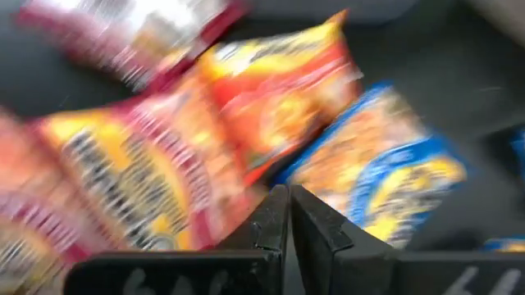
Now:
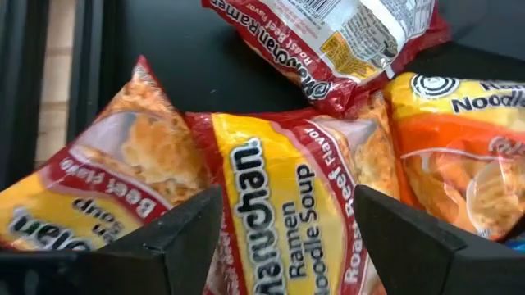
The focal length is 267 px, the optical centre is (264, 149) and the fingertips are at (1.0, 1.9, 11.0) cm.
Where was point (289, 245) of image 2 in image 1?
[143, 196]
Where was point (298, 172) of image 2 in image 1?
[128, 143]
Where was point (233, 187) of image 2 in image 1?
[77, 169]
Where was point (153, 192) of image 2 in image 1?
[19, 191]
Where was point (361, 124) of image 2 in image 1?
[177, 94]
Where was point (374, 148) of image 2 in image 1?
[193, 109]
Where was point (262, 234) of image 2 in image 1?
[115, 195]
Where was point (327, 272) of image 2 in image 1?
[179, 201]
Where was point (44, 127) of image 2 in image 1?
out of view
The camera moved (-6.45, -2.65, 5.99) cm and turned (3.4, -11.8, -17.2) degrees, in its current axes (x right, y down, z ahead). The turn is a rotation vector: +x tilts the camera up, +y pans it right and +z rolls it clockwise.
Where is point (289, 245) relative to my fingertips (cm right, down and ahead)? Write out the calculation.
Match in image 1: (143, 196)
Lens distortion: small
Without the rotation = (143, 196) rotated by (-3.4, 11.8, 17.2) degrees = (193, 181)
Disparity in x = 193 - 289 = -96 px
Pixels from centre = 193 - 264 = -71 px
Depth = (focal length × move right - pixels from centre × move ahead) / disparity = (267 × (-6.45) - (-71) × 5.99) / (-96) = (-1722.15 - (-425.29)) / (-96) = -1296.86 / (-96) = 13.5 cm
Right of the camera = (x - centre x) × depth / focal length = (289 - 264) × 13.5 / 267 = 1.3 cm
Down from the camera = (y - centre y) × depth / focal length = (245 - 149) × 13.5 / 267 = 4.9 cm
Offset = (right, down, depth) - fingertips = (1.3, 4.9, 13.5) - (1.0, 1.9, 11.0) = (0.3, 3.0, 2.5) cm
Between the fingers? no
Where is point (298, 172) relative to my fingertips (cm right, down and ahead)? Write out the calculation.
Match in image 1: (128, 143)
Lens distortion: small
Without the rotation = (128, 143) rotated by (-3.4, 11.8, 17.2) degrees = (196, 129)
Disparity in x = 196 - 298 = -102 px
Pixels from centre = 196 - 264 = -68 px
Depth = (focal length × move right - pixels from centre × move ahead) / disparity = (267 × (-6.45) - (-68) × 5.99) / (-102) = (-1722.15 - (-407.32)) / (-102) = -1314.83 / (-102) = 12.9 cm
Right of the camera = (x - centre x) × depth / focal length = (298 - 264) × 12.9 / 267 = 1.6 cm
Down from the camera = (y - centre y) × depth / focal length = (172 - 149) × 12.9 / 267 = 1.1 cm
Offset = (right, down, depth) - fingertips = (1.6, 1.1, 12.9) - (1.0, 1.9, 11.0) = (0.6, -0.8, 1.9) cm
Between the fingers? no
